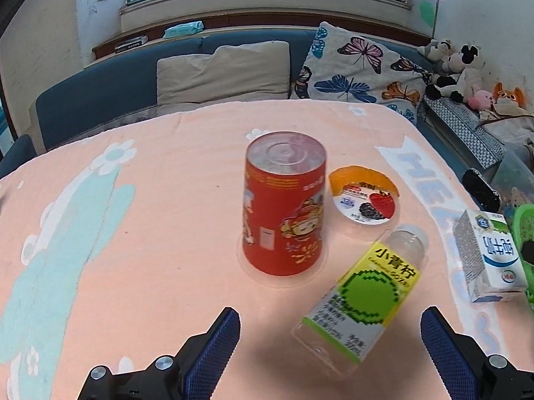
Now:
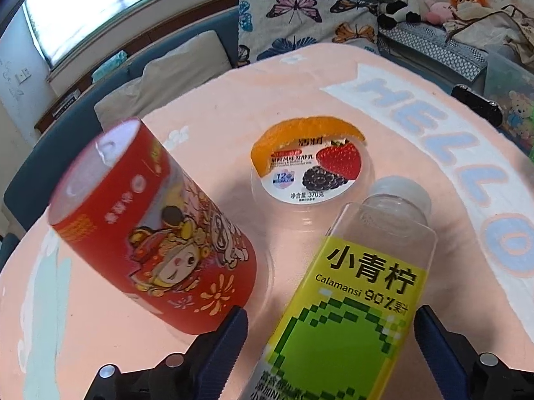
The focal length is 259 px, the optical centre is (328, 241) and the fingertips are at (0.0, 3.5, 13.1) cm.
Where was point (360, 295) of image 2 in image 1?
[388, 272]
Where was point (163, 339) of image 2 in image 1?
[230, 272]
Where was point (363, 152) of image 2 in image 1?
[397, 205]
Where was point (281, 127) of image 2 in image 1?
[353, 170]
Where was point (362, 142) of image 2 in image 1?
[397, 197]
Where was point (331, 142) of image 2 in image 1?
[379, 191]
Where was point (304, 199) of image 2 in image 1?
[358, 219]
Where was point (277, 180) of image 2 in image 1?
[343, 202]
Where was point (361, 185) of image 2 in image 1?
[390, 224]
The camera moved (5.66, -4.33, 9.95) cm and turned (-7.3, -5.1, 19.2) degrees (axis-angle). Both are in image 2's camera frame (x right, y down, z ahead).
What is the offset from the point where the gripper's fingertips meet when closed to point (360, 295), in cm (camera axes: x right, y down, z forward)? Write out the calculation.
Match in image 1: (388, 272)
Lens distortion: small
With the camera's turn undone = (388, 272) rotated by (7.3, 5.1, -19.2) degrees = (414, 214)
Shift in y = 214 - 295 = -81 px
Pixels from centre = 214 - 241 = -27 px
Depth = (focal length * move down - pixels from centre * move ahead) / shift = (259 * (-4.33) - (-27) * 9.95) / (-81) = (-1121.47 - (-268.65)) / (-81) = -852.82 / (-81) = 10.5 cm
Right of the camera = (x - centre x) * depth / focal length = (360 - 328) * 10.5 / 259 = 1.3 cm
Down from the camera = (y - centre y) * depth / focal length = (295 - 241) * 10.5 / 259 = 2.2 cm
From the fingertips = (right, down, depth) - fingertips = (1.3, 2.2, 10.5) - (0.0, 3.5, 13.1) = (1.3, -1.3, -2.6) cm
Would closing now pinch that exact spot? no
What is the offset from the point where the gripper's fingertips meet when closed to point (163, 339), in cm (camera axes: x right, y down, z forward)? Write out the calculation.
Match in image 1: (230, 272)
Lens distortion: too large to triangulate
Depth by eye ≈ 14.5 cm
Right of the camera ≈ -11.6 cm
Down from the camera ≈ 6.9 cm
From the fingertips = (right, down, depth) - fingertips = (-11.6, 6.9, 14.5) - (0.0, 3.5, 13.1) = (-11.6, 3.4, 1.4) cm
Would closing now pinch that exact spot? no
